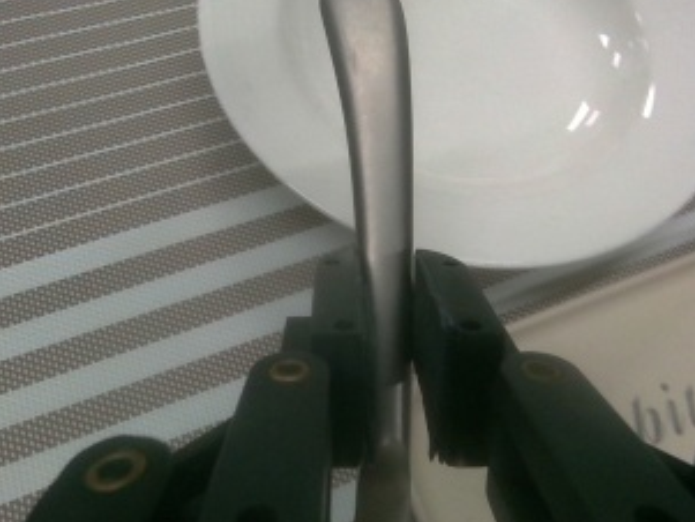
- farther one between point [310, 285] and the metal utensil located at [368, 158]: Point [310, 285].
- point [165, 391] camera distance: 17.3 centimetres.
- point [677, 202] depth estimate: 17.6 centimetres.
- true distance point [451, 444] to the metal utensil located at [368, 158]: 5.3 centimetres.
- distance point [677, 202] to point [539, 10]: 11.3 centimetres.
- point [451, 444] distance from viewpoint: 8.1 centimetres.
- point [435, 479] / point [47, 146] distance: 19.3 centimetres.
